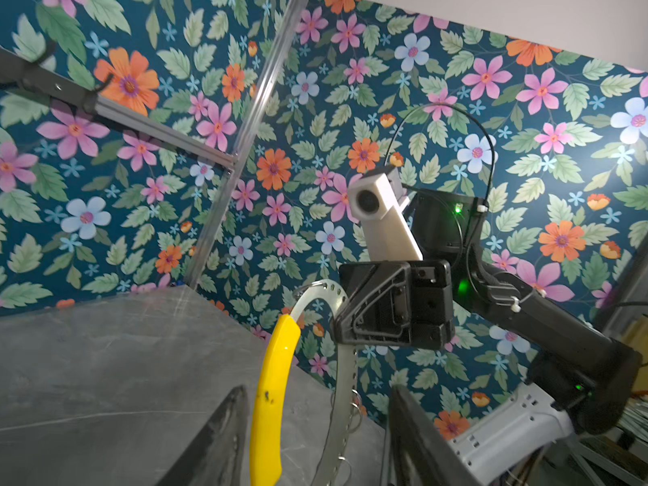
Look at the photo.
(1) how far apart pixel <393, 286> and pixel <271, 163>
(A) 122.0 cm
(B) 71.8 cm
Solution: B
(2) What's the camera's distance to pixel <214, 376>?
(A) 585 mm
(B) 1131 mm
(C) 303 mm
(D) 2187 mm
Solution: A
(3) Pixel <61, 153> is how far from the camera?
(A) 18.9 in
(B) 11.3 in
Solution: A
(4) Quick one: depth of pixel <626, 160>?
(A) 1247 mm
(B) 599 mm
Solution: B
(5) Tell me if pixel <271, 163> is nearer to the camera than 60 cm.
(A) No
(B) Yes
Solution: A
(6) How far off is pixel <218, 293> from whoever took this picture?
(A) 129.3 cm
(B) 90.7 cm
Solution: B
